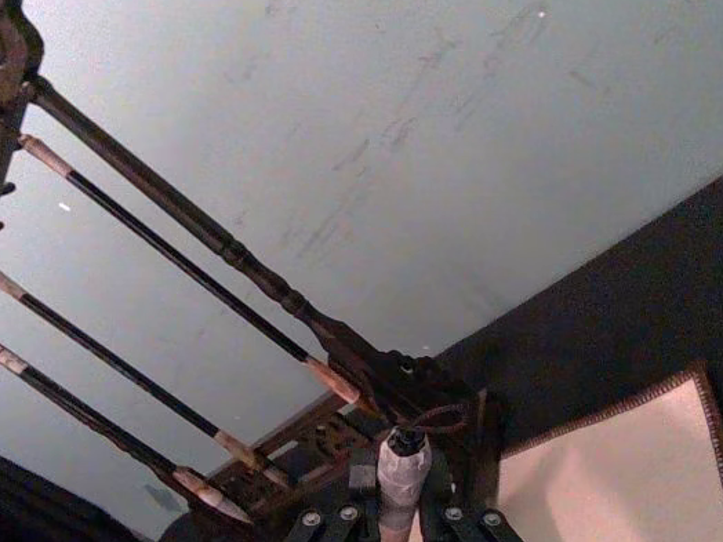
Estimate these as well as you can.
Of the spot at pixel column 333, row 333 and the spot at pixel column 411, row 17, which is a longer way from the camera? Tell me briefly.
Looks like the spot at pixel column 411, row 17.
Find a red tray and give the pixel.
I don't see any red tray in this image.
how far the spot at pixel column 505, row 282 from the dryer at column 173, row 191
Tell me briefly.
I'd need a view that shows the dryer, and this one doesn't.
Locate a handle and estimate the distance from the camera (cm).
column 400, row 482, 14.2 centimetres
